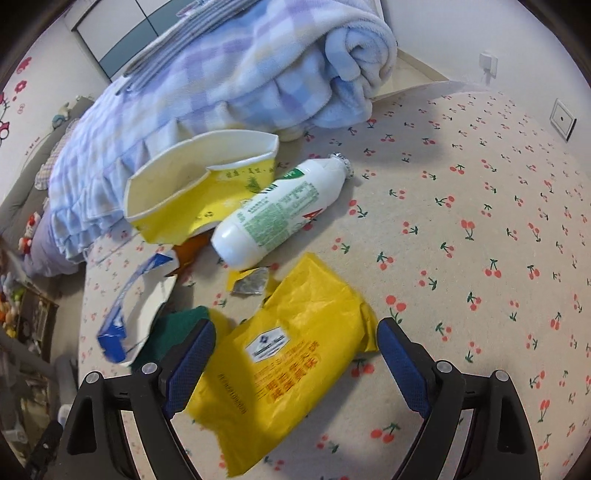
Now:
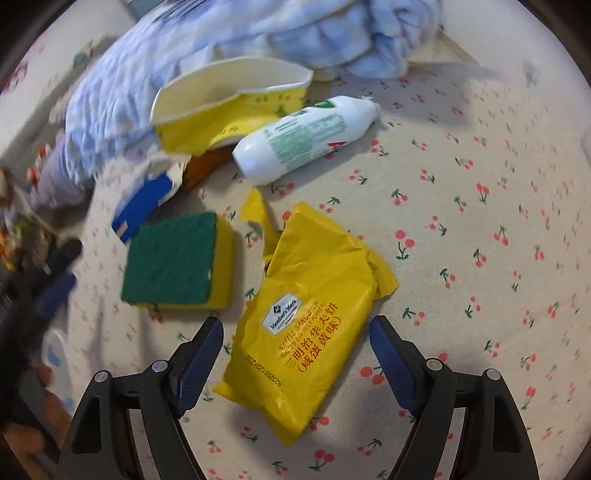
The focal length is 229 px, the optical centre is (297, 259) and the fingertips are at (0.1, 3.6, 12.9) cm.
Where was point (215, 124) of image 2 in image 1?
[191, 208]
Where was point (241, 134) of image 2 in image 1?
[216, 219]
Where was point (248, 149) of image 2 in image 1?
[225, 236]
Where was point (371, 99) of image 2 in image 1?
[339, 156]
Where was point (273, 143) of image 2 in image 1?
[248, 226]
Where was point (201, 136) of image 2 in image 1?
[179, 223]
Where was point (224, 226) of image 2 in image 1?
[217, 317]
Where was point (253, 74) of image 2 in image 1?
[220, 148]
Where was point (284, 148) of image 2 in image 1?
[260, 230]
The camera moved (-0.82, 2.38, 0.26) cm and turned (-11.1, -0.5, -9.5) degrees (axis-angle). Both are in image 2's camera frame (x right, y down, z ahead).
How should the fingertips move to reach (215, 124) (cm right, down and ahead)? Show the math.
Match in image 1: (191, 208)
Lens distortion: too large to triangulate
Depth ≈ 14.9 cm
Right of the camera ≈ -6.5 cm
Down from the camera ≈ -10.7 cm
From the fingertips = (right, down, depth) − fingertips = (-6.5, -10.7, 14.9) − (0.1, 3.6, 12.9) = (-6.6, -14.3, 2.0) cm
Between the fingers? no
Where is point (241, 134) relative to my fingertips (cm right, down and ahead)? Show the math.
Match in image 1: (216, 219)
Lens distortion: too large to triangulate
Depth ≈ 14.8 cm
Right of the camera ≈ -4.2 cm
Down from the camera ≈ -9.4 cm
From the fingertips = (right, down, depth) − fingertips = (-4.2, -9.4, 14.8) − (0.1, 3.6, 12.9) = (-4.3, -13.0, 1.9) cm
Between the fingers? no
